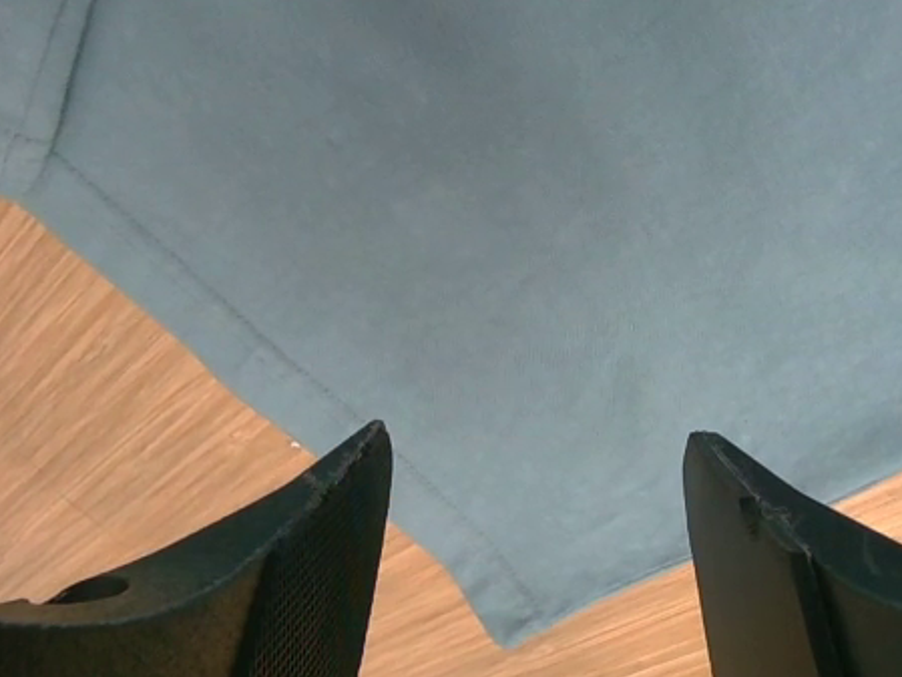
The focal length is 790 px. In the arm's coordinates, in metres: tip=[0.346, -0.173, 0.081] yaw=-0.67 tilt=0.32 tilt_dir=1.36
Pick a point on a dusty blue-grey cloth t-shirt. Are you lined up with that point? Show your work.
Dusty blue-grey cloth t-shirt: at (555, 167)
Going straight down, the gripper lands at: (582, 272)
Gap right in the picture: about -0.007 m
Gap up in the picture: about 0.029 m
Picture right, in the arm's axes = (cos(yaw), sin(yaw)) = (cos(-0.67), sin(-0.67)) = (0.784, -0.621)
Picture up, in the arm's axes = (-sin(yaw), cos(yaw)) = (0.621, 0.784)
Move = gap right * picture right + gap up * picture up = -0.007 * (0.784, -0.621) + 0.029 * (0.621, 0.784) = (0.013, 0.027) m
New position = tip + move = (0.346, -0.173) + (0.013, 0.027) = (0.359, -0.146) m
Distance to move = sqrt(0.013^2 + 0.027^2) = 0.030 m
Lined up (within 0.02 m)? 0.030 >= 0.02, so no
